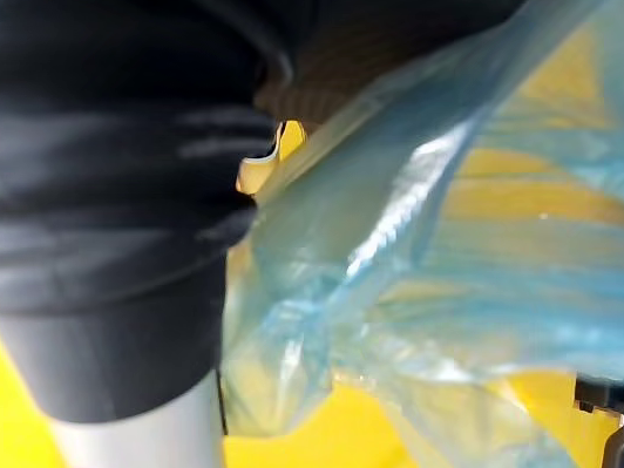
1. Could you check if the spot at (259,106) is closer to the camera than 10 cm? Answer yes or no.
Yes.
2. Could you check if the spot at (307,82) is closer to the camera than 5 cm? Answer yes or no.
No.
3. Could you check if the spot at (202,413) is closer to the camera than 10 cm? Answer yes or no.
Yes.
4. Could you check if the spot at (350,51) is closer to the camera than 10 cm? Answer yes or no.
Yes.
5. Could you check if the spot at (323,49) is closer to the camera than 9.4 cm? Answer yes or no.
Yes.
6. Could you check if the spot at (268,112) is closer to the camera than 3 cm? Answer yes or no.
No.
